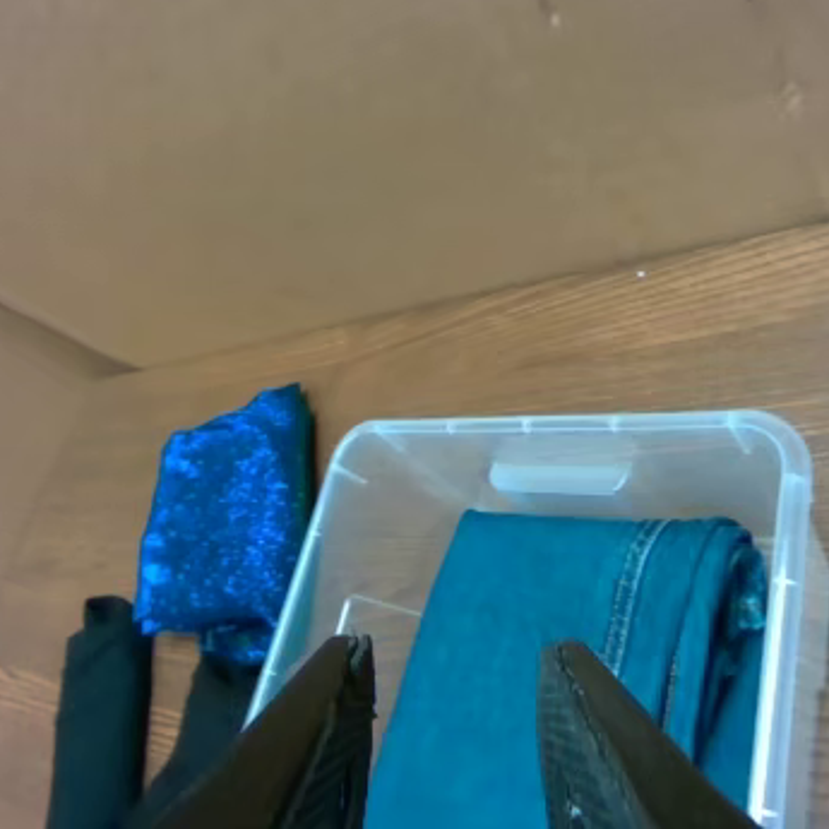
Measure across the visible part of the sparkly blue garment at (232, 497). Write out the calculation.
Real size: about 21.0 cm
Edge pixels: (200, 637), (255, 398)
Size in the image = sqrt((255 - 200)^2 + (637 - 398)^2) = 245 px
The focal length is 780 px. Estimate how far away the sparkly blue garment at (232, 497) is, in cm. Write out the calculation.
Depth = focal length * real size / size in the image = 780 * 21.0 / 245 = 66.9 cm
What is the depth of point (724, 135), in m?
0.481
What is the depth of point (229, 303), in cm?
79.9
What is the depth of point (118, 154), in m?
0.620
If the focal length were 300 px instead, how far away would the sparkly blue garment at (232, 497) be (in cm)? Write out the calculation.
Depth = focal length * real size / size in the image = 300 * 21.0 / 245 = 25.7 cm
